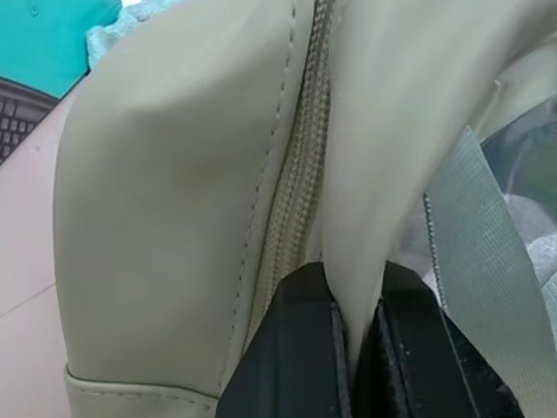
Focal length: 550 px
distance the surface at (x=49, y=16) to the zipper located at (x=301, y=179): 42.2 centimeters
